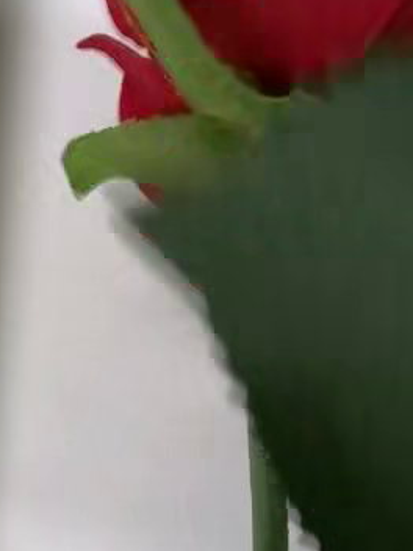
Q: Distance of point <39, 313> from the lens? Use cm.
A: Point <39, 313> appears at a camera distance of 19cm.
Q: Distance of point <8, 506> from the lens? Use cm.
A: Point <8, 506> appears at a camera distance of 19cm.
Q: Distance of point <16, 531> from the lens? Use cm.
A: Point <16, 531> appears at a camera distance of 19cm.
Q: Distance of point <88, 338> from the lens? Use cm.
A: Point <88, 338> appears at a camera distance of 19cm.
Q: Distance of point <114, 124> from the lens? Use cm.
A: Point <114, 124> appears at a camera distance of 18cm.
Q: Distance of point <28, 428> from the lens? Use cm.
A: Point <28, 428> appears at a camera distance of 19cm.
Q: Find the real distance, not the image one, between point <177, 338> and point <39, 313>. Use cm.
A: The straight-line distance between point <177, 338> and point <39, 313> is 4cm.
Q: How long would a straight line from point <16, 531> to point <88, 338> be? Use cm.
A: Point <16, 531> and point <88, 338> are 7cm apart.
